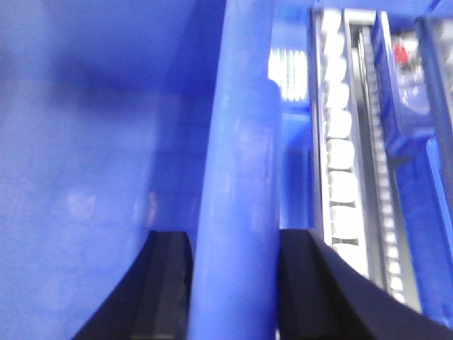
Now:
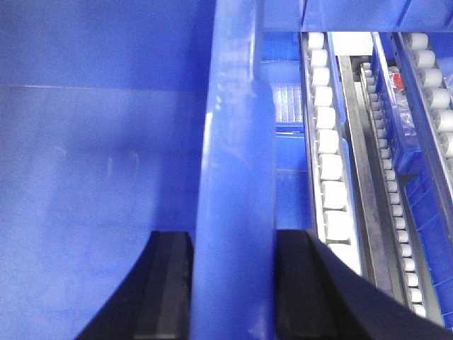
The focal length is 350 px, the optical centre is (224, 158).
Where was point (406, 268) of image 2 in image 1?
[388, 254]
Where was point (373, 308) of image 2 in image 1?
on the gripper
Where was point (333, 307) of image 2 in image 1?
on the gripper
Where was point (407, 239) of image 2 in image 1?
[391, 224]
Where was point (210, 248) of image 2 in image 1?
moved
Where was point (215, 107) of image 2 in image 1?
moved
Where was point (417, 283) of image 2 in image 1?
[397, 269]
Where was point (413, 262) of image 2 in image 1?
[395, 248]
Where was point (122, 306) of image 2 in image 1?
on the gripper
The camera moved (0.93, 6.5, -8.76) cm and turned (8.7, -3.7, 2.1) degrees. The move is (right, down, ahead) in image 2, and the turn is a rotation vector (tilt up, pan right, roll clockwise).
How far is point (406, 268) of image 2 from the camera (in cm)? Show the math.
In image 1: (388, 254)
Lens distortion: small
Without the rotation = (388, 254) rotated by (-8.7, 3.7, -2.1) degrees = (432, 311)
Shift in y = 311 - 268 = 43 px
Pixels from centre = 311 - 158 = 153 px
Depth = (focal length × move down - pixels from centre × move ahead) / shift = (350 × 6.5 - 153 × (-8.76)) / 43 = (2275 - (-1340.28)) / 43 = 3615.28 / 43 = 84.1 cm
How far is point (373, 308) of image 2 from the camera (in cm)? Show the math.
In image 1: it moves with the camera, so can't triangulate
Depth ≈ 7.1 cm
